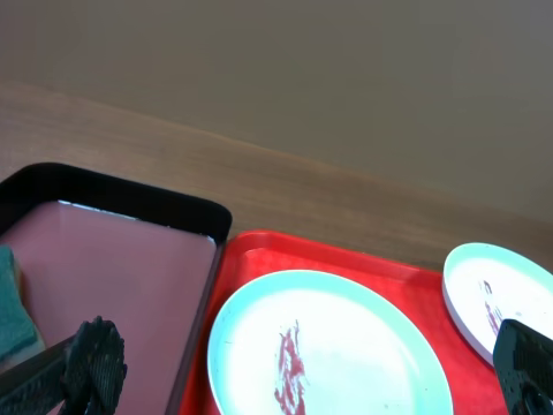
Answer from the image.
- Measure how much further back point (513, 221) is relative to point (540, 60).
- 10.3 cm
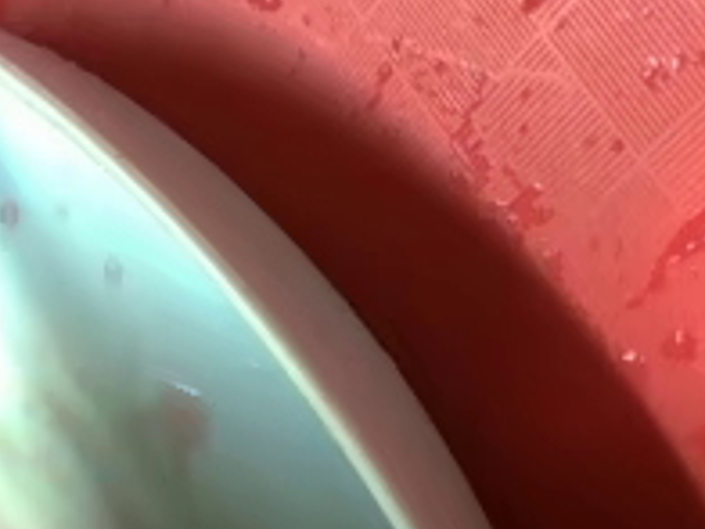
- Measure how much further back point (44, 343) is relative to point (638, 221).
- 3.8 cm
